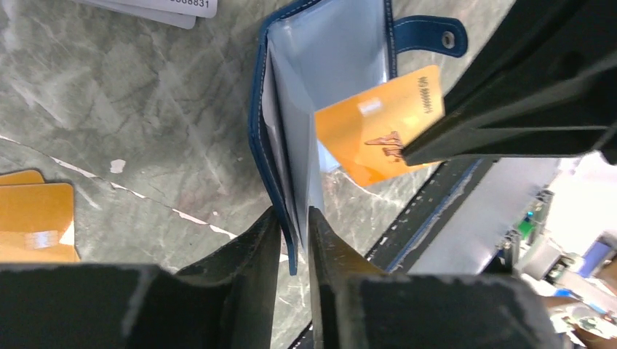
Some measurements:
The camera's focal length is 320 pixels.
Question: How far the fingers are from the wallet seen at <332, 41> (inches)? Format: JSON
Answer: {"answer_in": 3.7}

Question: Am I to the right of the orange-gold credit card seen at <373, 123>, meaning I should slide left? Format: JSON
Answer: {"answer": false}

Question: Estimate how far the white card seen at <182, 21> sits to the left or right of the gripper tips. [inches] Format: JSON Use signs: + is right.
Answer: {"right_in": -1.7}

